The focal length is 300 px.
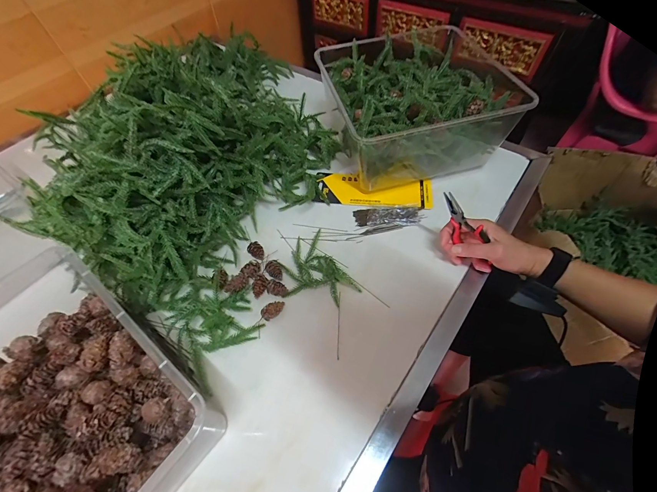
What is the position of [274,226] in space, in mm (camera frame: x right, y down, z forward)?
(-97, -35, 536)

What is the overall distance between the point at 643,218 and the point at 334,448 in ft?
4.017

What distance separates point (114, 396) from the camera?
31.2 cm

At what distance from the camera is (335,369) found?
0.400 metres

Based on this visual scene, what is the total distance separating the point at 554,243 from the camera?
0.789 metres

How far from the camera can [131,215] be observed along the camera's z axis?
0.404 metres

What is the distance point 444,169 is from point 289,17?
1043mm

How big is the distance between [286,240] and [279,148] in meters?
0.179

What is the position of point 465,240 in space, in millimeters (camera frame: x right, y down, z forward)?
(216, -9, 471)

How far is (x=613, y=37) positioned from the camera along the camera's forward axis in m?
0.877

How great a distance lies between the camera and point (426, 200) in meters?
0.547

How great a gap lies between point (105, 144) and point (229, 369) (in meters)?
0.401

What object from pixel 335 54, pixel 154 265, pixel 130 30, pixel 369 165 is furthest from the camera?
pixel 130 30

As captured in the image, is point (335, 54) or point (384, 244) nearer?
point (384, 244)

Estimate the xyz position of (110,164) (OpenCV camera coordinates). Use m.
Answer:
(-0.314, -0.118, 0.428)

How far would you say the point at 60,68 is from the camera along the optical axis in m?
0.720

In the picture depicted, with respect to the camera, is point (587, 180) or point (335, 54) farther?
point (587, 180)

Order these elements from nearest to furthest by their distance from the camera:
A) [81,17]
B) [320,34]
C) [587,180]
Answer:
[81,17] < [587,180] < [320,34]

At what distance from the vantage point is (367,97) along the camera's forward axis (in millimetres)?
528

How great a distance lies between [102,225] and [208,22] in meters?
0.885

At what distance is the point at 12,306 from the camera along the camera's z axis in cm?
48.9

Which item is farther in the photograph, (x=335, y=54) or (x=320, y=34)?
(x=320, y=34)

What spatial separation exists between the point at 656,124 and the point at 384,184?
3.734ft
